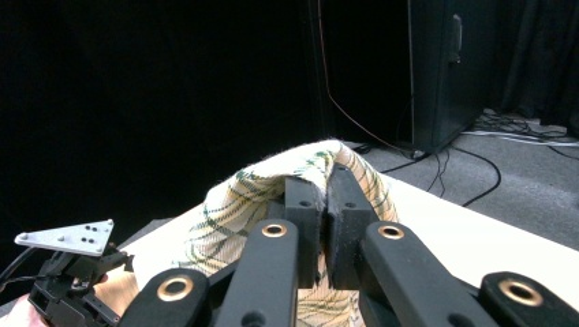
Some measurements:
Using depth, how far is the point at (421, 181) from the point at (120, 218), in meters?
1.32 m
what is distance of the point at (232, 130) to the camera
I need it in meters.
1.26 m
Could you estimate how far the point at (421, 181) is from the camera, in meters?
1.44 m
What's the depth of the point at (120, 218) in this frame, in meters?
1.09 m
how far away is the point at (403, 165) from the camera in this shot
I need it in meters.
1.57 m
